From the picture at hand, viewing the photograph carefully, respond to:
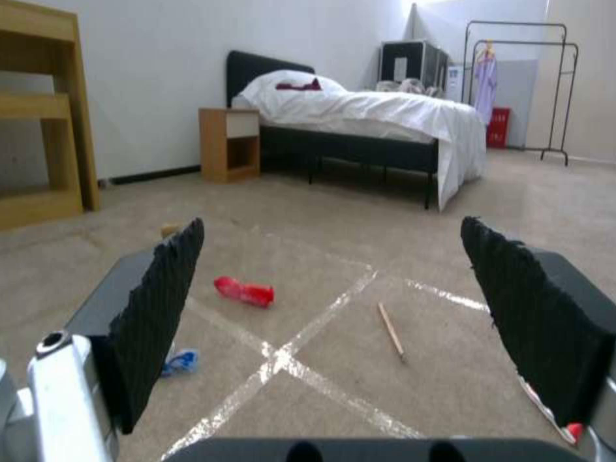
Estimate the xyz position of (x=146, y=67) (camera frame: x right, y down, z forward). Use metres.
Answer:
(-1.227, -0.932, 2.412)

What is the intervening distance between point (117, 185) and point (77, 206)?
2.007 feet

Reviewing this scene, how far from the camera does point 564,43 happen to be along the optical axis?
4.602 meters

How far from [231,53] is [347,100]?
1.315m

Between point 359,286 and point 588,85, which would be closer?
point 359,286

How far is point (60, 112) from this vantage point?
165.8cm

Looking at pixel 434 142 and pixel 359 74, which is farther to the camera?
pixel 359 74

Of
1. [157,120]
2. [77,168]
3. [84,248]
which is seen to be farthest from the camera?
[157,120]

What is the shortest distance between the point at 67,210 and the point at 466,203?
2.489m

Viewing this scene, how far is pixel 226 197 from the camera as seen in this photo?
216.5 centimetres

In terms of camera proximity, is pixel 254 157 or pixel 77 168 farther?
pixel 254 157

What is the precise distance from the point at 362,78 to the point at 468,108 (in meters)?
2.903

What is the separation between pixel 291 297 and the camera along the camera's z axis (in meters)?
1.097

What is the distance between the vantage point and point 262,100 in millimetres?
2789

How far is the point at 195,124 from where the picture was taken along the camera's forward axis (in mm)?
2806

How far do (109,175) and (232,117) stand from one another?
0.939m

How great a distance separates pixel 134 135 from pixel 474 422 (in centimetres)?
254.2

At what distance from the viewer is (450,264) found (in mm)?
1357

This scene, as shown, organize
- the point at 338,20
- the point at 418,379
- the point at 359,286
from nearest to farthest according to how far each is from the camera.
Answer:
1. the point at 418,379
2. the point at 359,286
3. the point at 338,20

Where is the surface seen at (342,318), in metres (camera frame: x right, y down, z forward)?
(0.109, 0.206, 0.991)

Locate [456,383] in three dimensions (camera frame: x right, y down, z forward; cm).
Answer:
(36.2, 27.9, 76.9)

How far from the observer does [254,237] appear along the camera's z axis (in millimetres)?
1554

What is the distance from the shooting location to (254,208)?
1.978 metres
